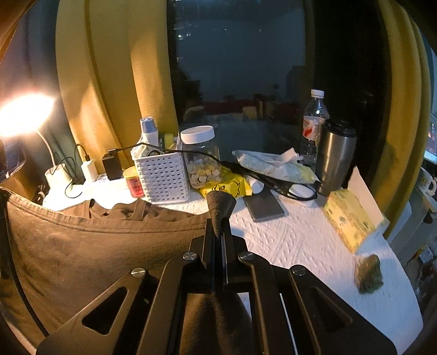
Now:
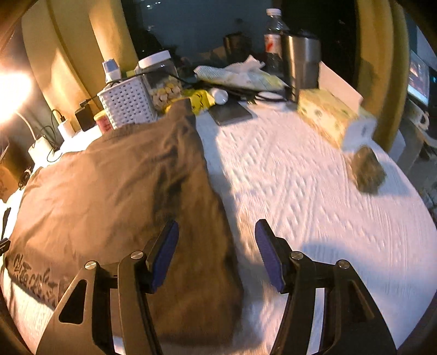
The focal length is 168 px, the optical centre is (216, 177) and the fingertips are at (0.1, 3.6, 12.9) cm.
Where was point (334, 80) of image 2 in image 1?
[361, 188]
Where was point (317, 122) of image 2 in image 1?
[339, 226]
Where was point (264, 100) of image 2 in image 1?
[296, 195]
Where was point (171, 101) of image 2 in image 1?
[209, 182]
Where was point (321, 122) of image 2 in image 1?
[343, 227]
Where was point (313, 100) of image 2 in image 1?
[340, 206]
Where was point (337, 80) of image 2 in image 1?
[364, 188]
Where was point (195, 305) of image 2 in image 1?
out of view
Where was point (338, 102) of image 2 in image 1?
[361, 210]
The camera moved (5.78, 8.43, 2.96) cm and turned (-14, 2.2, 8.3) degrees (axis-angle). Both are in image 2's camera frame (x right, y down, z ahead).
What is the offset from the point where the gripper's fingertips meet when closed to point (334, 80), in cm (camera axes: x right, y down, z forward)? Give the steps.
In image 1: (361, 188)
Lens distortion: too large to triangulate
Depth by eye ≈ 17.4 cm
Right of the camera ≈ 17.7 cm
Down from the camera ≈ -14.6 cm
From the fingertips = (right, down, depth) - fingertips = (17.7, -14.6, 17.4) - (0.1, 3.6, 12.9) = (17.6, -18.2, 4.5) cm
Between the fingers? no
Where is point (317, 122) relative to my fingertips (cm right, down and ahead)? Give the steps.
In image 1: (339, 226)
Lens distortion: too large to triangulate
Depth by eye ≈ 22.2 cm
Right of the camera ≈ 16.0 cm
Down from the camera ≈ -8.9 cm
From the fingertips = (right, down, depth) - fingertips = (16.0, -8.9, 22.2) - (0.1, 3.6, 12.9) = (15.9, -12.5, 9.3) cm
Between the fingers? no
